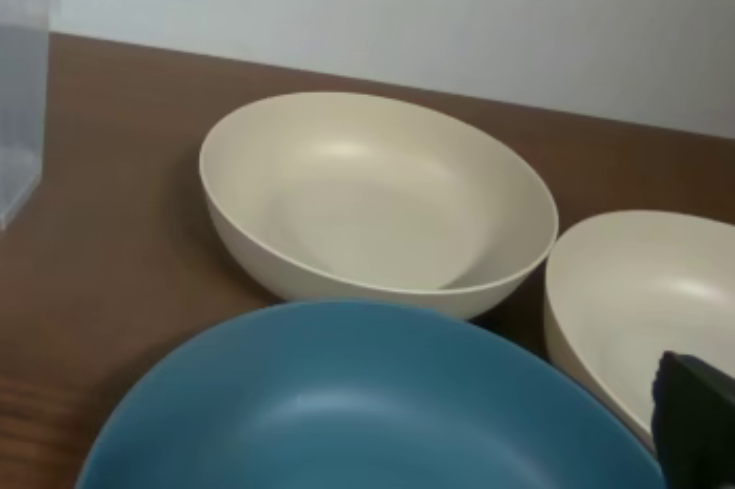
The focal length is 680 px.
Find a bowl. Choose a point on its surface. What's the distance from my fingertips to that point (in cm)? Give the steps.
Where the fingertips would meet: at (292, 396), depth ≈ 9.5 cm
Bowl: at (376, 204), depth ≈ 44.1 cm
Forward = object depth - fingertip depth = 44.1 - 9.5 = 34.6 cm
Right of the fingertips ≈ 5.4 cm
Down from the fingertips ≈ 0.3 cm
Total distance = √(forward² + right² + down²) = √(34.6² + 5.4² + 0.3²) = 35.0 cm
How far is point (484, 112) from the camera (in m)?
0.591
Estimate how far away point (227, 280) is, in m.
0.366
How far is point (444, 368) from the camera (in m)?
0.289
